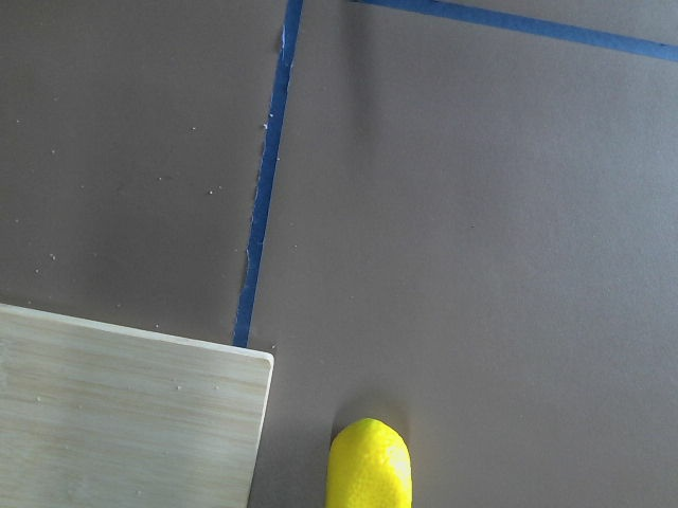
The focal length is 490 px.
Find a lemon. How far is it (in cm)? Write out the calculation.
Pixel: (368, 470)
Edge pixels: (328, 463), (409, 463)
Size in pixels = 409 − 328 = 81 px
Real size ≈ 5.0 cm
Depth = focal length × real size / size in pixels = 490 × 5.0 / 81 = 30.2 cm
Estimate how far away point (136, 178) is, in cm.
32.3
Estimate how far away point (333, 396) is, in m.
0.33
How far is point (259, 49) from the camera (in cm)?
32.2
